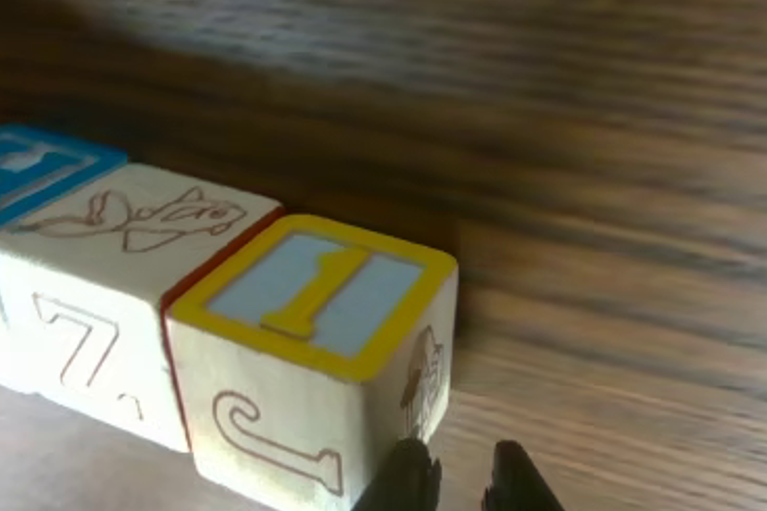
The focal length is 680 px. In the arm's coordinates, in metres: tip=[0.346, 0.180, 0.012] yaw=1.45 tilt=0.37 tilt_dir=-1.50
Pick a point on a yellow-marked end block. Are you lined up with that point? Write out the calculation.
Yellow-marked end block: at (315, 322)
Spot straight below the gripper: (500, 376)
Error right in the picture ≈ -0.018 m
Error up in the picture ≈ 0.023 m
Picture right, in the arm's axes = (cos(yaw), sin(yaw)) = (cos(1.45), sin(1.45)) = (0.121, 0.993)
Picture up, in the arm's axes = (-sin(yaw), cos(yaw)) = (-0.993, 0.121)
Move = error right × picture right + error up × picture up = -0.018 × (0.121, 0.993) + 0.023 × (-0.993, 0.121) = (-0.025, -0.015) m
Target = tip + move = (0.346, 0.180) + (-0.025, -0.015) = (0.321, 0.165) m
Distance to move = √((-0.025)² + (-0.015)²) = 0.029 m
Lined up (within 0.02 m)? 0.029 ≥ 0.02, so no
